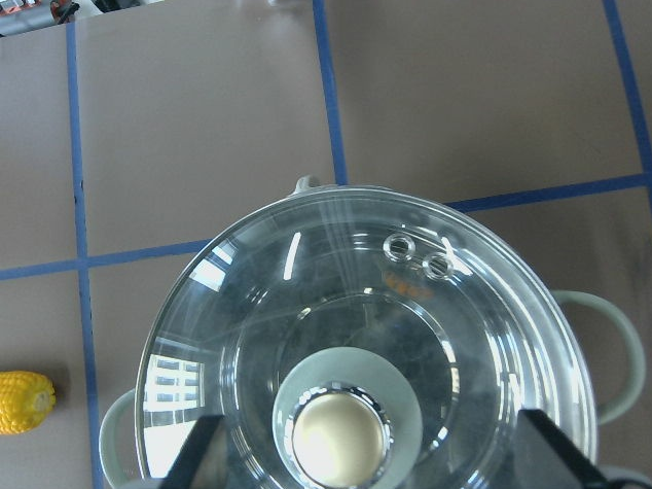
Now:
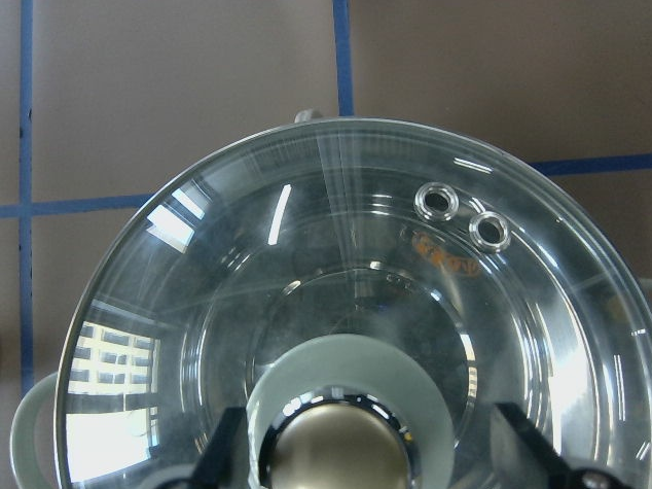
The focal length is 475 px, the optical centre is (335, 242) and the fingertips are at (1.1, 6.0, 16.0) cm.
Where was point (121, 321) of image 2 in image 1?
[176, 351]
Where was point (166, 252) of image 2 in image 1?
[208, 294]
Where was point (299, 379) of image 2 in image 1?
[309, 379]
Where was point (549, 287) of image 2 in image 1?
[492, 301]
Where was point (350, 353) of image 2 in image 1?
[344, 359]
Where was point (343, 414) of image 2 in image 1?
[340, 400]
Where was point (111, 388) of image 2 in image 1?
[170, 405]
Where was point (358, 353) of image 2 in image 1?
[350, 359]
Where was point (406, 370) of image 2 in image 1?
[384, 369]
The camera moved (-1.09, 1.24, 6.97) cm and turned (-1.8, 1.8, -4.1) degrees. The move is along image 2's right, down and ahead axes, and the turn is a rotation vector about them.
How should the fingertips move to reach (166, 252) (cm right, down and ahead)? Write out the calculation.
In image 1: (208, 294)
Lens distortion: small
With the camera's turn undone = (208, 294) rotated by (1.8, -1.8, 4.1) degrees = (189, 270)
Shift in x = 189 - 166 = 23 px
Pixels from centre = 189 - 335 = -146 px
Depth = (focal length * move right - pixels from centre * move ahead) / shift = (475 * (-1.09) - (-146) * 6.97) / 23 = (-517.75 - (-1017.62)) / 23 = 499.87 / 23 = 21.7 cm
Right of the camera = (x - centre x) * depth / focal length = (166 - 335) * 21.7 / 475 = -7.7 cm
Down from the camera = (y - centre y) * depth / focal length = (252 - 242) * 21.7 / 475 = 0.5 cm
From the fingertips = (right, down, depth) - fingertips = (-7.7, 0.5, 21.7) - (1.1, 6.0, 16.0) = (-8.8, -5.5, 5.7) cm
Between the fingers? no
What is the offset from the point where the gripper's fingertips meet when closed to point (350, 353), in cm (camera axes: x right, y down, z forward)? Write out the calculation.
In image 1: (344, 359)
Lens distortion: small
With the camera's turn undone = (344, 359) rotated by (1.8, -1.8, 4.1) degrees = (321, 343)
Shift in x = 321 - 350 = -29 px
Pixels from centre = 321 - 335 = -14 px
Depth = (focal length * move right - pixels from centre * move ahead) / shift = (475 * (-1.09) - (-14) * 6.97) / (-29) = (-517.75 - (-97.58)) / (-29) = -420.17 / (-29) = 14.5 cm
Right of the camera = (x - centre x) * depth / focal length = (350 - 335) * 14.5 / 475 = 0.5 cm
Down from the camera = (y - centre y) * depth / focal length = (353 - 242) * 14.5 / 475 = 3.4 cm
From the fingertips = (right, down, depth) - fingertips = (0.5, 3.4, 14.5) - (1.1, 6.0, 16.0) = (-0.6, -2.6, -1.5) cm
Between the fingers? no
